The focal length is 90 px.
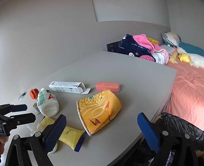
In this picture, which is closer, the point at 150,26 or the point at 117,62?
the point at 117,62

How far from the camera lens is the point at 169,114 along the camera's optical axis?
0.225 m

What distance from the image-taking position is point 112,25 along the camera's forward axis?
594 millimetres

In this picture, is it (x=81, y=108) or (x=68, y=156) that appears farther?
(x=81, y=108)

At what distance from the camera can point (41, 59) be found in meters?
0.390

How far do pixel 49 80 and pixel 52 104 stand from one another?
0.260 meters

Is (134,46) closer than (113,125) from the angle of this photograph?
No

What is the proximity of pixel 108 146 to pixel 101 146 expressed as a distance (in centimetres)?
1.2

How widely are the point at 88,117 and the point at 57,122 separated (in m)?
0.082

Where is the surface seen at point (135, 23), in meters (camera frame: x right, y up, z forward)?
(0.333, 0.615, 0.732)

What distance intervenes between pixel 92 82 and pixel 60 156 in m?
0.241

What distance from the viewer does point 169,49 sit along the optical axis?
105.5 centimetres

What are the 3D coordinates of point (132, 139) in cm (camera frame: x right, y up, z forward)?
(5.5, -9.9, 13.2)

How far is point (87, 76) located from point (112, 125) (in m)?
0.224

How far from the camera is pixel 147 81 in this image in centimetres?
25.7

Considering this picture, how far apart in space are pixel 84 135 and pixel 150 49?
61.3cm

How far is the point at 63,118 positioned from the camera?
0.329ft

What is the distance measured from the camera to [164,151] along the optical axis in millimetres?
38

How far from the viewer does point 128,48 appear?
0.581 meters

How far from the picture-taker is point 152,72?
294 millimetres

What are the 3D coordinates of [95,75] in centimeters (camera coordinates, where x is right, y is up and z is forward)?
(-2.5, 2.9, 34.4)

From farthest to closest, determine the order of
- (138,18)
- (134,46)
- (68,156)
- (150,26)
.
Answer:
(150,26) → (138,18) → (134,46) → (68,156)

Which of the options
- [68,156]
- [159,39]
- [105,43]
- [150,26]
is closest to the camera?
[68,156]
